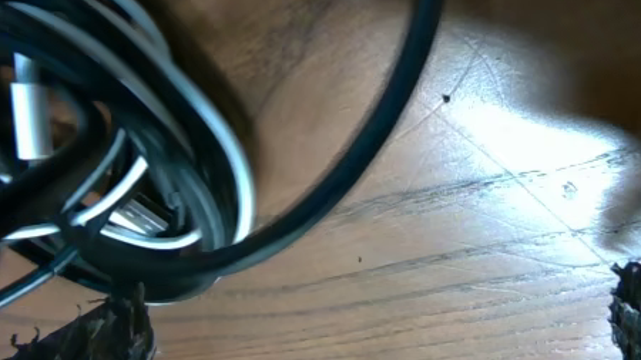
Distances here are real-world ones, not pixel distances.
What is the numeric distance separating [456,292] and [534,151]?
5.0 cm

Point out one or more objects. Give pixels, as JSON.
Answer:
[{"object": "cables", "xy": [89, 152]}]

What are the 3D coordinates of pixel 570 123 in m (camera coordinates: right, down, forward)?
(0.049, -0.011, 0.086)

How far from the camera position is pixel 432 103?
0.095m

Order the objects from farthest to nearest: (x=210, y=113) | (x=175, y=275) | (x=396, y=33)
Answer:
1. (x=175, y=275)
2. (x=210, y=113)
3. (x=396, y=33)

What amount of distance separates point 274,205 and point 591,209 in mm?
80

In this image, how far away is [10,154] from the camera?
13.8cm

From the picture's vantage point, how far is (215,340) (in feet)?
0.622

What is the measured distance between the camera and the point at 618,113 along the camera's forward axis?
8.1 cm

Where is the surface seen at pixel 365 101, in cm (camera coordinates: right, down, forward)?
(1.0, -1.7, 10.1)

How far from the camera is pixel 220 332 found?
18.4 centimetres

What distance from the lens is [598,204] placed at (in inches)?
3.69

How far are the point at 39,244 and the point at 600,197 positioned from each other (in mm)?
149

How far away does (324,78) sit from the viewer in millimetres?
101

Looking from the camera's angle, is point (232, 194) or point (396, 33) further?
point (232, 194)

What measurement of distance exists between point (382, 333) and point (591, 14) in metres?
0.111

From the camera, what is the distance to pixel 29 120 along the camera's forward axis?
119 mm

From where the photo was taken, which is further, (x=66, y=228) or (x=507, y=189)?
(x=66, y=228)
